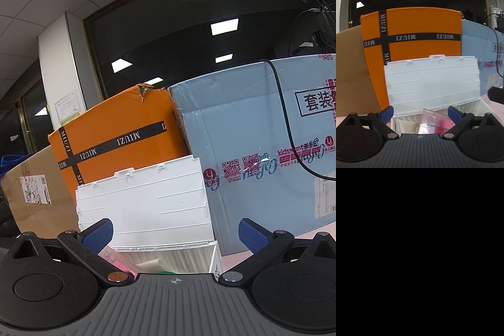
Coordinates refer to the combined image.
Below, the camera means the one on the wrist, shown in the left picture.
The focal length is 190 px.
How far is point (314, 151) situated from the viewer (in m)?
0.231

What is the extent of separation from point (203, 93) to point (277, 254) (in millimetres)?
227

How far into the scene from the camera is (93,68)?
1.905 meters

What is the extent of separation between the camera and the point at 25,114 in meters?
2.493

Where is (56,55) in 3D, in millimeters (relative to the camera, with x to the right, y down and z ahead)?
(-1225, -1236, 1607)

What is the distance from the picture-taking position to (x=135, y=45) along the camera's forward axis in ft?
9.645

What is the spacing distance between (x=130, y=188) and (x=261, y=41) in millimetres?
4626

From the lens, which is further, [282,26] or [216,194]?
[282,26]

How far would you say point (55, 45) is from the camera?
62.19 inches

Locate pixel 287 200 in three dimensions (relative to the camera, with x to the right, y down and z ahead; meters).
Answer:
(0.181, 0.049, 0.255)

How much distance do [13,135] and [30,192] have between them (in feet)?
10.510

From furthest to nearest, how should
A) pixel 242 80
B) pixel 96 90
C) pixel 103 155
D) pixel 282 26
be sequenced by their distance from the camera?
pixel 282 26, pixel 96 90, pixel 103 155, pixel 242 80

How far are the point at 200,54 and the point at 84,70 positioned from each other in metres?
2.668

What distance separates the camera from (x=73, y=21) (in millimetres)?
1600

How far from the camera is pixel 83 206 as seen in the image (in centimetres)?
28.5

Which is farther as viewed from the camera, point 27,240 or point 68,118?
point 68,118

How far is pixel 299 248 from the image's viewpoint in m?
0.073

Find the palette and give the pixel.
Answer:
[114, 259]
